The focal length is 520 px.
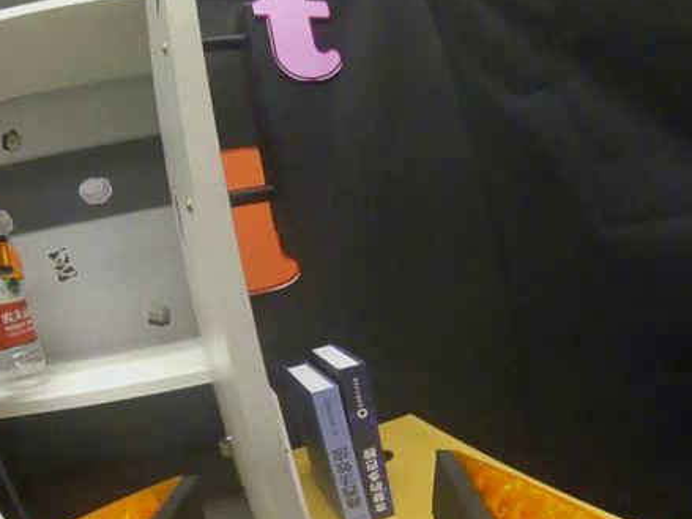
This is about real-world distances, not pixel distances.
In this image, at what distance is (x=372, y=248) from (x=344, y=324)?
17.5 cm

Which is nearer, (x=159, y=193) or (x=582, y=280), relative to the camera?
(x=159, y=193)

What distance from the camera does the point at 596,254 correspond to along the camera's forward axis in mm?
863

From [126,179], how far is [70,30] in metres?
0.277

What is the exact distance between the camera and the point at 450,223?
102.9cm

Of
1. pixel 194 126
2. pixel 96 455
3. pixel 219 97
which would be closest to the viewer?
pixel 194 126

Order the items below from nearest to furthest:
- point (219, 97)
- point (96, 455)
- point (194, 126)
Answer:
point (194, 126) → point (96, 455) → point (219, 97)

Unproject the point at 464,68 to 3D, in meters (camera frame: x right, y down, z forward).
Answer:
(0.270, -0.478, 1.031)

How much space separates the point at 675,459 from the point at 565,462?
0.266 metres

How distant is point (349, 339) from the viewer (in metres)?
0.968

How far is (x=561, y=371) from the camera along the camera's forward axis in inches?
37.43

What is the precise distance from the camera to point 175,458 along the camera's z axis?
705 mm

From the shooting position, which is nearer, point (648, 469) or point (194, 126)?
point (194, 126)

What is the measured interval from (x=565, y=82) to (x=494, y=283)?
495 millimetres

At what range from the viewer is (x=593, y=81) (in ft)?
2.633

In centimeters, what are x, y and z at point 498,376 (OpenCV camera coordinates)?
(34.2, 29.1, 105.8)

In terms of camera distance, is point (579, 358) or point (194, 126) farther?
point (579, 358)

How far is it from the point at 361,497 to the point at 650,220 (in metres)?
0.694

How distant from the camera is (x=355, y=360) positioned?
0.664 metres

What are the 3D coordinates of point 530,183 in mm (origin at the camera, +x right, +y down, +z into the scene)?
(373, -171, 959)

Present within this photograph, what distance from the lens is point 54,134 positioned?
63.7cm

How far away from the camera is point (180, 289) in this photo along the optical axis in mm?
707
